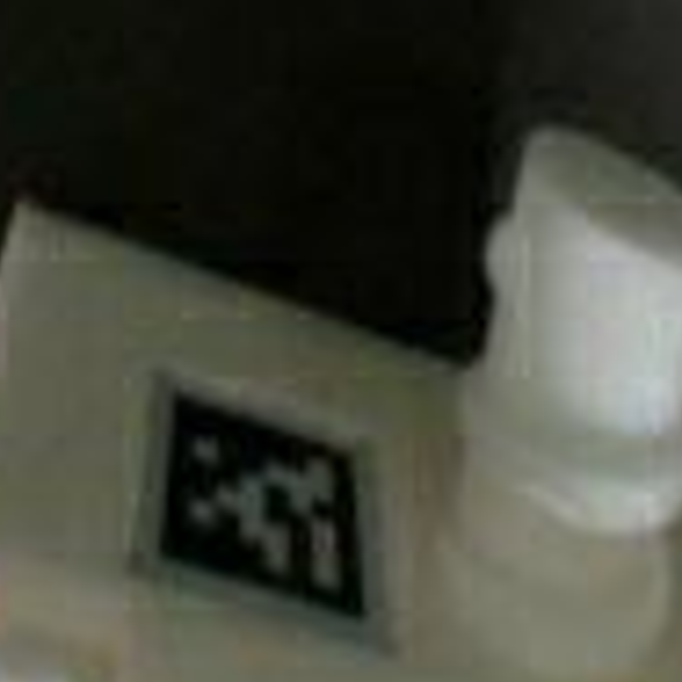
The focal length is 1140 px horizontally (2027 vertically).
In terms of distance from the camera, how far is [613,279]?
105mm

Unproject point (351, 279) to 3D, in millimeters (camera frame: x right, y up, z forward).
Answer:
(1, 4, 144)

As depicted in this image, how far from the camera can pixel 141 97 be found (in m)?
0.137

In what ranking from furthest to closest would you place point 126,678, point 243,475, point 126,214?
point 126,214 → point 243,475 → point 126,678

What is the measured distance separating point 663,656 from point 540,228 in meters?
0.029

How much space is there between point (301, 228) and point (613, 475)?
1.90 inches

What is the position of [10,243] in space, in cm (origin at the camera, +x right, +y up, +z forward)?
(-3.8, 0.6, 13.3)

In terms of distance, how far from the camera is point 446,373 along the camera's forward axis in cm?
14.5

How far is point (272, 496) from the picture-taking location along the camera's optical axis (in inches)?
4.58

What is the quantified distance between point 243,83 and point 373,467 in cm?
3.2

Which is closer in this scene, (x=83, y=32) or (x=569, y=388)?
(x=569, y=388)

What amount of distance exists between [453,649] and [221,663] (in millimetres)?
23

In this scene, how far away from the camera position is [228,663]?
0.099 meters

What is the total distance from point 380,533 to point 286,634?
0.017m

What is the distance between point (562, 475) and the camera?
108 millimetres

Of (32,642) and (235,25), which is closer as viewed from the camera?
(32,642)

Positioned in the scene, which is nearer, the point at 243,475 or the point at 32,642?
the point at 32,642

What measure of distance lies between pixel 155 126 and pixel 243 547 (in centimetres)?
4.0

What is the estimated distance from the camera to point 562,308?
4.23 inches

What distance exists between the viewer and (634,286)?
0.105m

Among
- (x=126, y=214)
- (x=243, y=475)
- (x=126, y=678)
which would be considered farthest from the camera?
(x=126, y=214)

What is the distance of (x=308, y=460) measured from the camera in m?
0.122

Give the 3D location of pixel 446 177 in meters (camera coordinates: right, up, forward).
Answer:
(0.013, 0.011, 0.141)
